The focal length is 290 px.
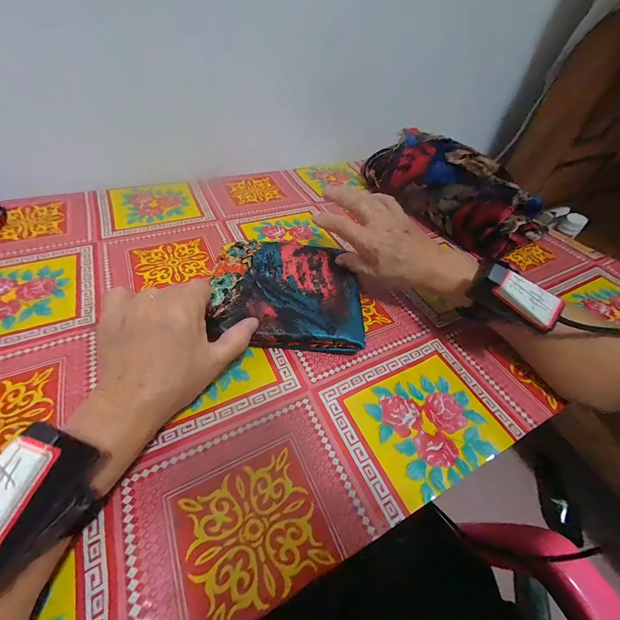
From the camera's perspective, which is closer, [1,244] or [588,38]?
[1,244]

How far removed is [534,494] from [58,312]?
116.0cm

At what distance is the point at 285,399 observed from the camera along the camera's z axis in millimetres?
261

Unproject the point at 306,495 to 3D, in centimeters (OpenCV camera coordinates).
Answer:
(-0.3, 13.8, 21.6)

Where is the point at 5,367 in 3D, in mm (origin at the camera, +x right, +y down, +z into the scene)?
(-269, 51, 255)

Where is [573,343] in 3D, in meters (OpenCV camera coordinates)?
(0.230, 0.030, 0.252)

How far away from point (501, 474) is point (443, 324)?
2.695 feet

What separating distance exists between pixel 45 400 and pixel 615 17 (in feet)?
3.157

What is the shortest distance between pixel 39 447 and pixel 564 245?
2.070 feet

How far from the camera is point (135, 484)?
0.211 metres

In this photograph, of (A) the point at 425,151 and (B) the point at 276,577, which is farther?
(A) the point at 425,151

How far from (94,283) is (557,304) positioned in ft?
1.500

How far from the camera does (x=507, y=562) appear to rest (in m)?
0.401

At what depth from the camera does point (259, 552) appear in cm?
19.2

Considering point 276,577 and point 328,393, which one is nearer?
point 276,577

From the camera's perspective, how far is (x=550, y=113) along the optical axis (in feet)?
2.088

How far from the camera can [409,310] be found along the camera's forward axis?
13.40 inches

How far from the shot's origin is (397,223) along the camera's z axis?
0.311 meters

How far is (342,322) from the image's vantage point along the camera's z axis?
0.289 m

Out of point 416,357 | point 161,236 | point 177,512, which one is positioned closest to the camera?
point 177,512

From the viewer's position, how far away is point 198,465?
22.2 cm

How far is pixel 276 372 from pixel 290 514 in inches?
4.45

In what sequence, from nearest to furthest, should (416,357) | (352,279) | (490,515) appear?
(416,357) → (352,279) → (490,515)
